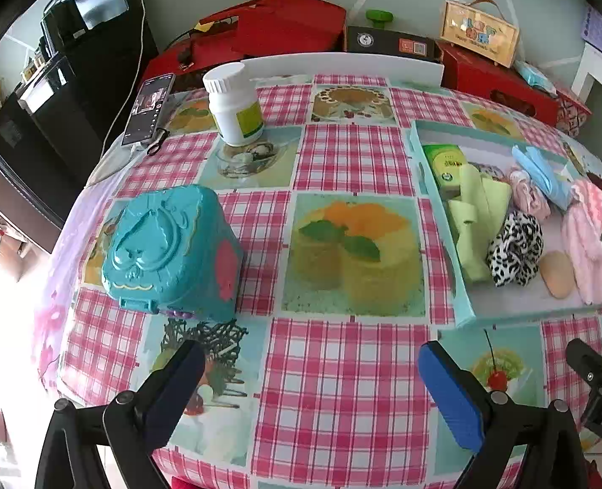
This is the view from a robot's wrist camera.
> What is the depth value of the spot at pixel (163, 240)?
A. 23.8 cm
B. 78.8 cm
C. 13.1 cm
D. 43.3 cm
C
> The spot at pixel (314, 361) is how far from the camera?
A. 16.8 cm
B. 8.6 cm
A
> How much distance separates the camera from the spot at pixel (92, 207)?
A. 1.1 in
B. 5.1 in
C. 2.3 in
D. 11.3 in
D
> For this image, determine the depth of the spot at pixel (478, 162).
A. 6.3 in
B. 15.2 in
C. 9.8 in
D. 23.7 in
C
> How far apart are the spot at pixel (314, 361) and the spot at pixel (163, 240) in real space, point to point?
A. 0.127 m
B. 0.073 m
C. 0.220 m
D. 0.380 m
A
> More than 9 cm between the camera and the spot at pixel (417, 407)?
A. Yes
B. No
A
